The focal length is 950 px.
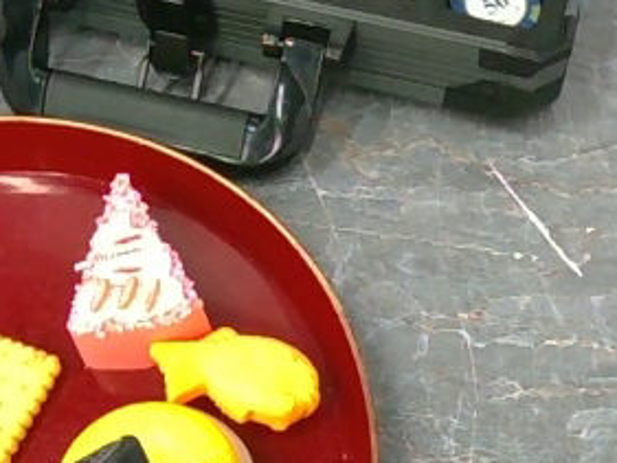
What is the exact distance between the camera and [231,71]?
0.445 meters

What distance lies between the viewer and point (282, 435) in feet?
1.155

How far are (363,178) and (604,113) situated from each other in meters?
0.118

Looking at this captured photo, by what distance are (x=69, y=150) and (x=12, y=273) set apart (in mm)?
56

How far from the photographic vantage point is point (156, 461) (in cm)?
32.0

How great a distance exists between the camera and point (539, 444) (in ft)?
1.151

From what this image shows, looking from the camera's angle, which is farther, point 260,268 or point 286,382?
point 260,268

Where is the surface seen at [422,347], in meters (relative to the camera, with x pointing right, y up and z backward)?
(0.046, -0.047, -0.376)

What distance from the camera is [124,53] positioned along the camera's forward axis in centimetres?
45.9

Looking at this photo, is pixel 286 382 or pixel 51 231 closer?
pixel 286 382

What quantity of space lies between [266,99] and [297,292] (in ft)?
0.340

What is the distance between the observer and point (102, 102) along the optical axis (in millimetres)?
422

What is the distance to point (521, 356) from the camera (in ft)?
1.218

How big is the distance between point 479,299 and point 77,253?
0.542 feet

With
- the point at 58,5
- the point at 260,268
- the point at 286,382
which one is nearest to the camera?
the point at 286,382

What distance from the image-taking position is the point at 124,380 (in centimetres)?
37.0

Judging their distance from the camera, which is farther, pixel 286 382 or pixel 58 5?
pixel 58 5

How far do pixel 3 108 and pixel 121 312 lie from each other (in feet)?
0.490

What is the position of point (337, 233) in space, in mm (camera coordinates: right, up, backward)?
(13, -2, -407)

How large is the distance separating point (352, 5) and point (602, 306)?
0.161 meters

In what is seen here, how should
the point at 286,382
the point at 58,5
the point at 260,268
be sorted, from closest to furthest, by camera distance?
the point at 286,382, the point at 260,268, the point at 58,5

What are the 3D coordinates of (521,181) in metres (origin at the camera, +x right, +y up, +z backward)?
(0.095, 0.022, -0.418)

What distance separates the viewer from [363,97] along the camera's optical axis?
0.446 metres
